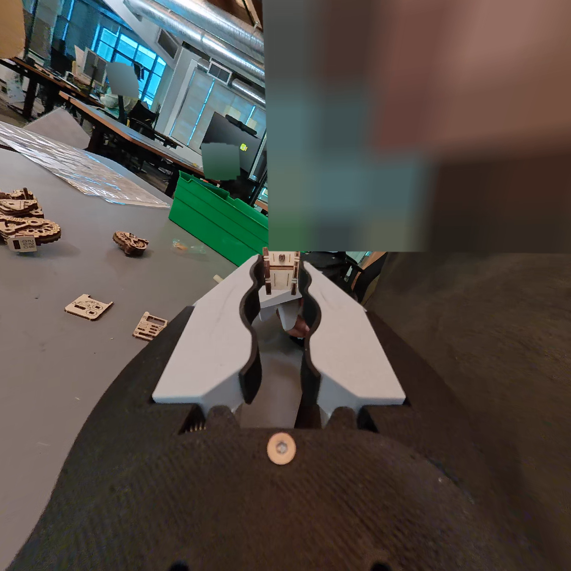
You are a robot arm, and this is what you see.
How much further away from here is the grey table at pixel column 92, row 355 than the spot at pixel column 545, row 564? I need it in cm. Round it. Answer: 7 centimeters
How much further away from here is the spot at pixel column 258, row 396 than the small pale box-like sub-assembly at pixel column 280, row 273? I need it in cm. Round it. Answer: 8 centimeters
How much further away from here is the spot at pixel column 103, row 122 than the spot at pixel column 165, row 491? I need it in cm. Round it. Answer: 179 centimeters
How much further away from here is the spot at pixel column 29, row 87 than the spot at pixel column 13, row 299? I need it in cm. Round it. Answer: 294 centimeters
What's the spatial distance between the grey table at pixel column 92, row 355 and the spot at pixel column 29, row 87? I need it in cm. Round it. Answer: 507 centimeters
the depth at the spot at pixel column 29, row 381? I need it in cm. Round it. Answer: 14 centimeters
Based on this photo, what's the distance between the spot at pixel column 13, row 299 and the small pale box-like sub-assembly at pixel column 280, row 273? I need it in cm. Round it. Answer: 20 centimeters
